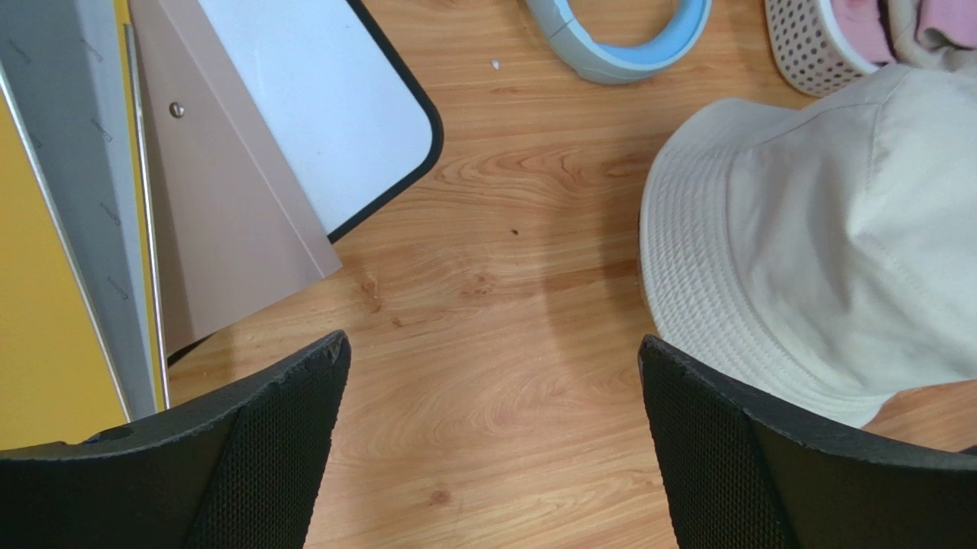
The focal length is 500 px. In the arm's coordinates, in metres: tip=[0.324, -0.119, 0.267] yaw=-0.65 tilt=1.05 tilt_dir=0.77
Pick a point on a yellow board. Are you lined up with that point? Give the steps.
Yellow board: pixel (59, 397)
Going straight down, the gripper lands at: (412, 351)
Error right in the image ≈ -0.180 m
Error up in the image ≈ -0.026 m
Image right, in the arm's axes = (cos(yaw), sin(yaw)) = (cos(-0.65), sin(-0.65)) = (0.796, -0.605)
Image up, in the arm's axes = (-sin(yaw), cos(yaw)) = (0.605, 0.796)
Move = error right × image right + error up × image up = -0.180 × (0.796, -0.605) + (-0.026) × (0.605, 0.796) = (-0.159, 0.088) m
Target = tip + move = (0.324, -0.119) + (-0.159, 0.088) = (0.165, -0.031) m
Length of the move = √((-0.159)² + 0.088²) = 0.182 m
Lined up (within 0.02 m)? 0.182 ≥ 0.02, so no
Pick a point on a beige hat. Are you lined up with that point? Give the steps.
Beige hat: pixel (809, 208)
Going straight down, the gripper lands at: (412, 351)
Error right in the image ≈ 0.194 m
Error up in the image ≈ 0.077 m
Image right, in the arm's axes = (cos(yaw), sin(yaw)) = (cos(-0.65), sin(-0.65)) = (0.796, -0.605)
Image up, in the arm's axes = (-sin(yaw), cos(yaw)) = (0.605, 0.796)
Move = error right × image right + error up × image up = 0.194 × (0.796, -0.605) + 0.077 × (0.605, 0.796) = (0.201, -0.056) m
Target = tip + move = (0.324, -0.119) + (0.201, -0.056) = (0.525, -0.175) m
Length of the move = √(0.201² + (-0.056)²) = 0.209 m
Lined up (within 0.02 m)? 0.209 ≥ 0.02, so no
